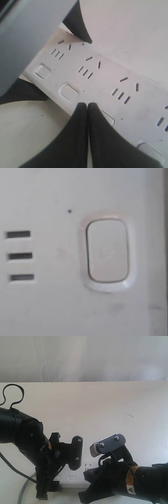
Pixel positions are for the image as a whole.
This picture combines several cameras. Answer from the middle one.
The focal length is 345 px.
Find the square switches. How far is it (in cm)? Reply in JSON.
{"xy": [107, 251], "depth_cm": 8.6}
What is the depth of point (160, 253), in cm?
8.4
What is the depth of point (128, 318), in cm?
8.8
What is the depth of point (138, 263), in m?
0.085
